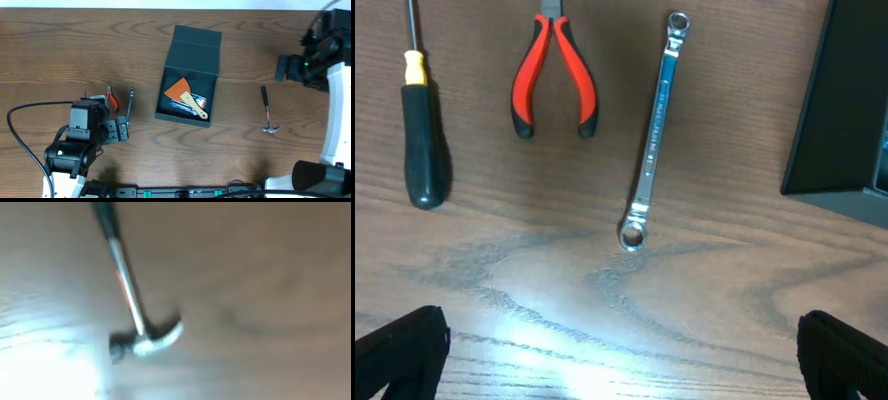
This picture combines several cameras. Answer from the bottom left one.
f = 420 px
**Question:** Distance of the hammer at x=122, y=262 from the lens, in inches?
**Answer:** Approximately 13.4 in

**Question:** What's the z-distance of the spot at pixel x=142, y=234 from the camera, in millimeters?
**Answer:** Approximately 339 mm

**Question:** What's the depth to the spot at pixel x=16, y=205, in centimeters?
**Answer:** Approximately 31.5 cm

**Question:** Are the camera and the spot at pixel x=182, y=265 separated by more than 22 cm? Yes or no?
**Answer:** Yes

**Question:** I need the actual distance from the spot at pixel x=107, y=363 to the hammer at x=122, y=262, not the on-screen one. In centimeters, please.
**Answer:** Approximately 9.0 cm

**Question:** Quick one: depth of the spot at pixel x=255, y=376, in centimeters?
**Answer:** Approximately 39.0 cm

